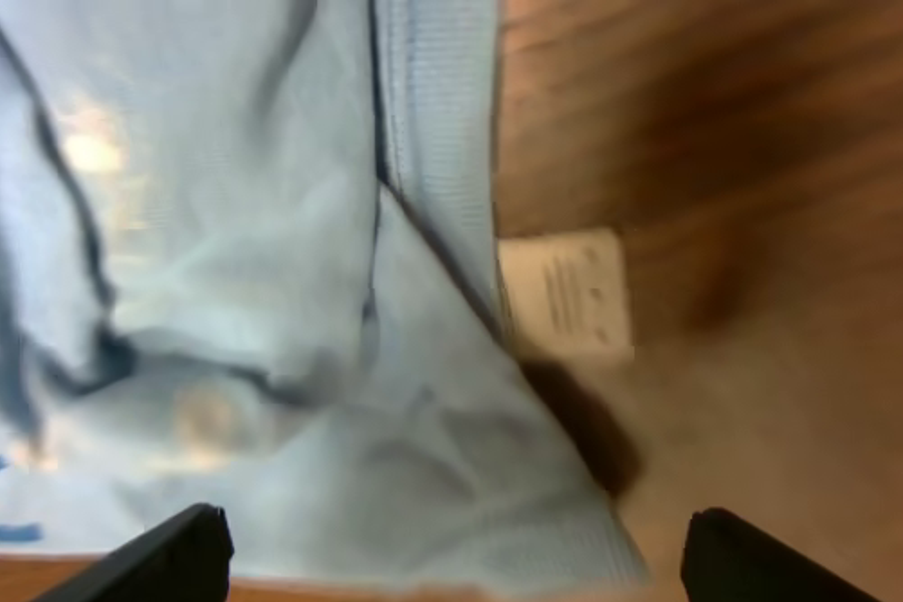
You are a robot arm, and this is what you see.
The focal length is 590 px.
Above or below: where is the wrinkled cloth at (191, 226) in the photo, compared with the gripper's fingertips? Above.
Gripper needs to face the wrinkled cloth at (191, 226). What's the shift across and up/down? Left 5.1 cm / up 4.1 cm.
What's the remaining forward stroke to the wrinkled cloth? About 3.8 cm.
